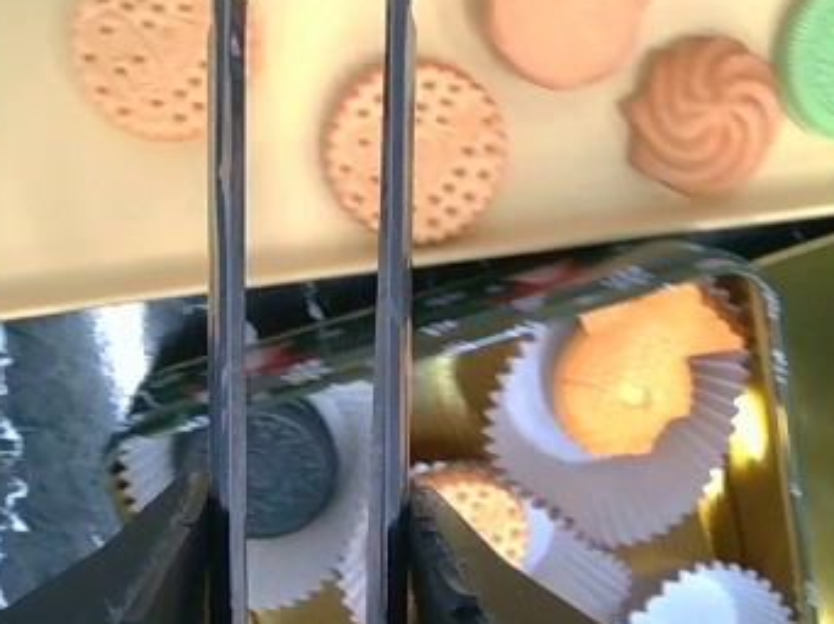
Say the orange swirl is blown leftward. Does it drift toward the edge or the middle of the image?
the middle
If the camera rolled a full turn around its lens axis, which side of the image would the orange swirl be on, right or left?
right
